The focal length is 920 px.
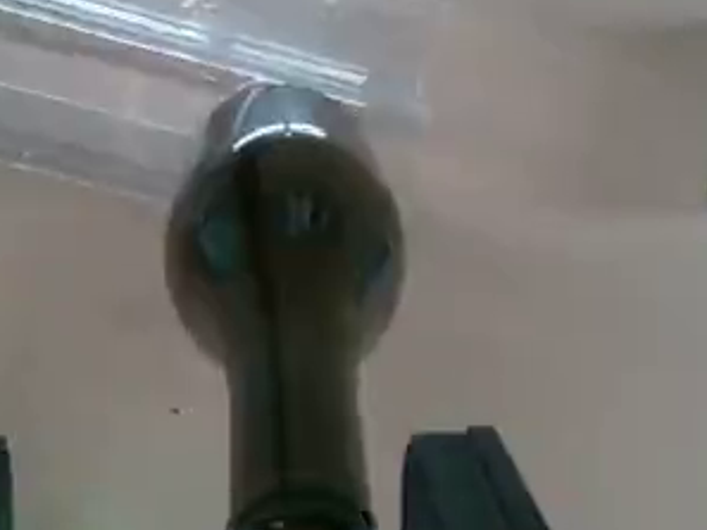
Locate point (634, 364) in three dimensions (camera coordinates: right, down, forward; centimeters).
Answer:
(19.1, 6.6, 66.3)

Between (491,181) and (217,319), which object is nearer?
(217,319)

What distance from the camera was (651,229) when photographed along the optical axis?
0.630m

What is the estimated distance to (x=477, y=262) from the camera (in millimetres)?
627

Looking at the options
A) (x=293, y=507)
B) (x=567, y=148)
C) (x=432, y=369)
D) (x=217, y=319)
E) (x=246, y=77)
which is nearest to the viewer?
(x=293, y=507)

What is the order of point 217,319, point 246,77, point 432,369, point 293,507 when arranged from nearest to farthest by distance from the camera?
point 293,507 < point 217,319 < point 246,77 < point 432,369

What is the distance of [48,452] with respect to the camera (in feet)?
2.112

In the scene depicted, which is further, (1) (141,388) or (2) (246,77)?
(1) (141,388)

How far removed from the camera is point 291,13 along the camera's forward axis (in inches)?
22.05

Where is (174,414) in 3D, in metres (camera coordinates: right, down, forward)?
(-0.124, 0.102, 0.643)

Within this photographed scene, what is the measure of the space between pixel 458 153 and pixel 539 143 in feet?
0.173

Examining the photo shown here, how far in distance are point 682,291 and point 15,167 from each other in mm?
451

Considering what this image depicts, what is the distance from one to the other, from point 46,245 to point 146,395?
0.125m

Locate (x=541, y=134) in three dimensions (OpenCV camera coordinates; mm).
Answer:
(120, -86, 601)

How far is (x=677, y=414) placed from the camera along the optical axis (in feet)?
2.226

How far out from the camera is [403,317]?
635 millimetres

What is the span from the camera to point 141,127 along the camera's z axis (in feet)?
1.884

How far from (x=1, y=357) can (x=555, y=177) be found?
0.390m

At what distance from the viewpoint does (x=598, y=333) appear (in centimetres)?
65.2

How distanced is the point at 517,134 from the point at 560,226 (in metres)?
0.070

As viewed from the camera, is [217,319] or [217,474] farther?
[217,474]

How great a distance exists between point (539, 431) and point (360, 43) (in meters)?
0.300

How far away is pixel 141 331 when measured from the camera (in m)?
0.620
